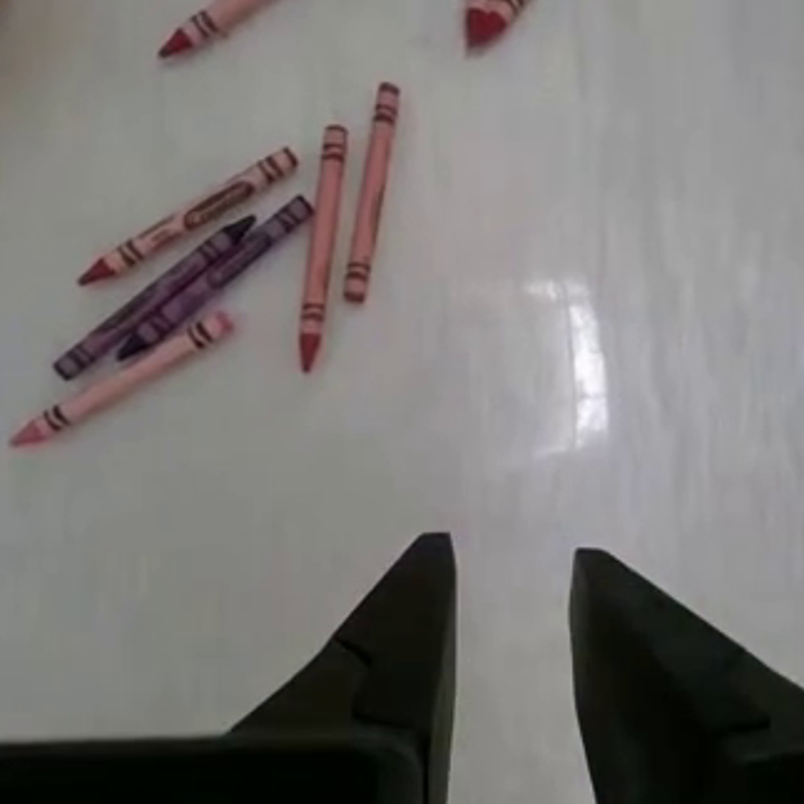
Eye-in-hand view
If a robot correctly reported which side of the pink-red crayon at pixel (68, 414) the pink crayon at pixel (377, 160) is on, what did it report, right or left?
1. right
2. left

1. right

Camera's view: is rightward or leftward the way to push the pink-red crayon at pixel (68, 414) so it ends up touching the pink crayon at pixel (377, 160)?
1. rightward
2. leftward

1. rightward

